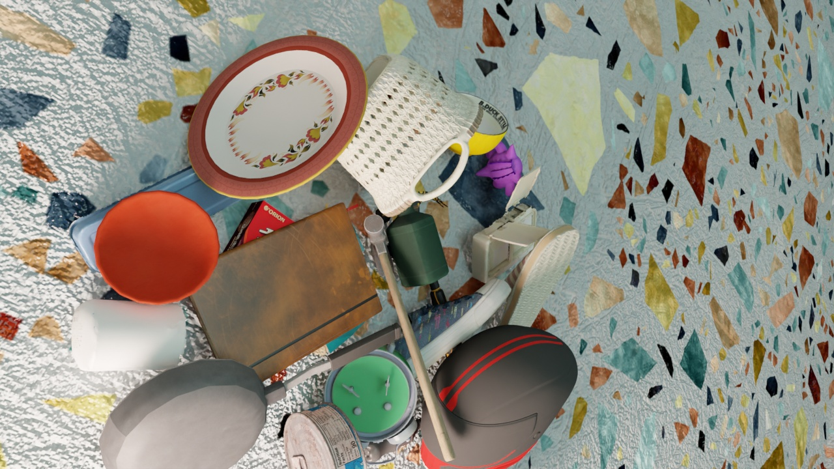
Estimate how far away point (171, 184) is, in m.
0.676
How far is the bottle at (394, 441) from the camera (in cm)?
88.0
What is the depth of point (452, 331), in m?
0.856
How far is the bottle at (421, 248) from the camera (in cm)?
87.0
